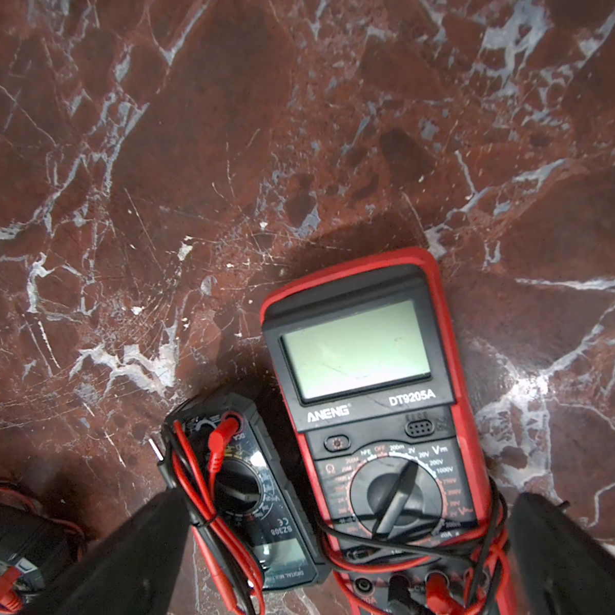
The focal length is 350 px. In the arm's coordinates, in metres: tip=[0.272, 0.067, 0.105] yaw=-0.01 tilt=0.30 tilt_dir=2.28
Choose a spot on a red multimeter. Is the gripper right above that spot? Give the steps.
Red multimeter: at (355, 325)
Spot straight below the gripper: (376, 391)
Error right in the picture ≈ -0.010 m
Error up in the picture ≈ 0.028 m
Picture right, in the arm's axes = (cos(yaw), sin(yaw)) = (cos(-0.01), sin(-0.01)) = (1.000, -0.010)
Picture up, in the arm's axes = (-sin(yaw), cos(yaw)) = (0.010, 1.000)
Move = error right × picture right + error up × picture up = -0.010 × (1.000, -0.010) + 0.028 × (0.010, 1.000) = (-0.010, 0.028) m
Target = tip + move = (0.272, 0.067) + (-0.010, 0.028) = (0.262, 0.095) m
Distance to move = √((-0.010)² + 0.028²) = 0.030 m
Lined up (within 0.02 m)? 0.030 ≥ 0.02, so no
